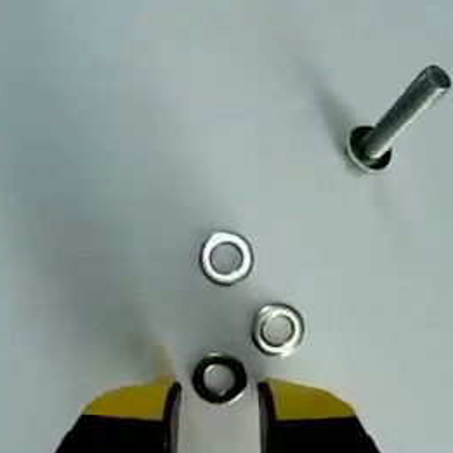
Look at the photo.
The washer at pixel <223, 238> — how wide is it in reality in meters? Digits only.
Answer:
0.019
The washer at pixel <223, 238> is how far from the camera in meters? Digits only.
Answer:
0.134
